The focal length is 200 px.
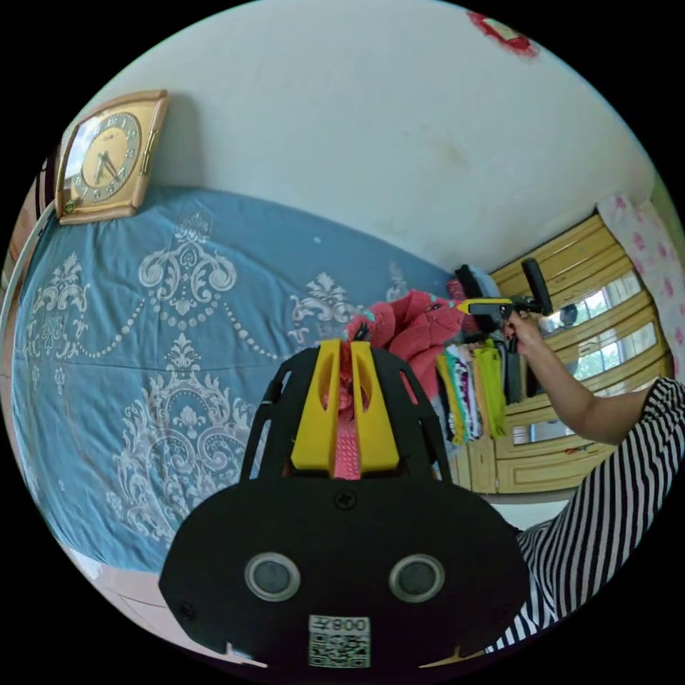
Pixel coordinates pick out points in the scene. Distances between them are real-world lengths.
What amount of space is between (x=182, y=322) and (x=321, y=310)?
12.88 inches

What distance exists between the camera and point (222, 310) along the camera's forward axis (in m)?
0.366

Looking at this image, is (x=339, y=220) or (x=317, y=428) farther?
(x=339, y=220)

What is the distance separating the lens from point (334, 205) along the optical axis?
0.621 metres

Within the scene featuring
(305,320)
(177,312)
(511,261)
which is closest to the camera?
(177,312)

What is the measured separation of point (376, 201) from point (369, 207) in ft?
0.118

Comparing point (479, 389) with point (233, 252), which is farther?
point (479, 389)

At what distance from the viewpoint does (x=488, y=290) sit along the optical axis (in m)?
0.943

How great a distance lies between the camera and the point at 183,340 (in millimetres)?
309

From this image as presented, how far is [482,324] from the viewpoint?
35.14 inches

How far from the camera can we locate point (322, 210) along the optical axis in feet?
2.087

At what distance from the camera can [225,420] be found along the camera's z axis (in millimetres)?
322

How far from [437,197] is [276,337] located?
81.1 cm

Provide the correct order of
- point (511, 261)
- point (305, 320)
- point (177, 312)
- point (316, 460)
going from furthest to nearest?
point (511, 261) → point (305, 320) → point (177, 312) → point (316, 460)

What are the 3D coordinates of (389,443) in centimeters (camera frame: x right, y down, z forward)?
(1.6, 3.5, 6.8)

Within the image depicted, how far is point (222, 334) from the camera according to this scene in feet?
1.173

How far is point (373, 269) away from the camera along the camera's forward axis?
70.4 centimetres

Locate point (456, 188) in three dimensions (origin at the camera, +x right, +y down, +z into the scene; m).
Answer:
(0.442, -0.641, 0.577)

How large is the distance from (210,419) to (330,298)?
1.344 ft

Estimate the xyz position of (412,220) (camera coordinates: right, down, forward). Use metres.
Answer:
(0.288, -0.560, 0.743)

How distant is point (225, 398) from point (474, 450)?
1959 millimetres

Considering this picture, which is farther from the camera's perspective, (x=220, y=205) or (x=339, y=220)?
(x=339, y=220)

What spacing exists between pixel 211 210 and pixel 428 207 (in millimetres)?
798
